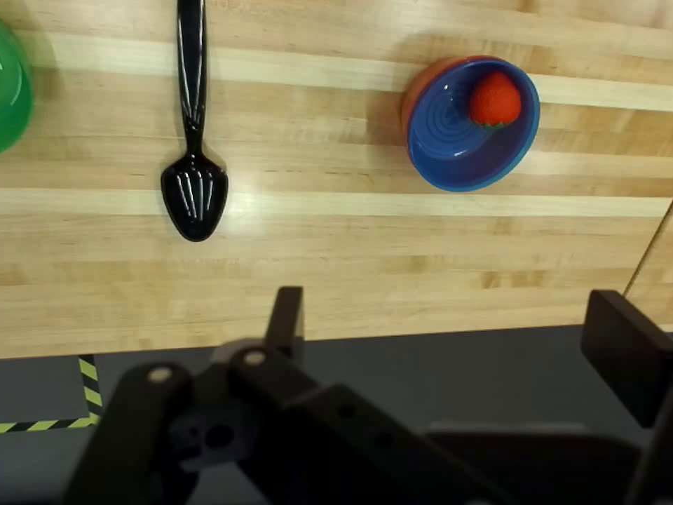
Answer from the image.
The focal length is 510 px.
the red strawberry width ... 4.1 centimetres
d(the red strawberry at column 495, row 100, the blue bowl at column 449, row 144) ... 6.9 centimetres
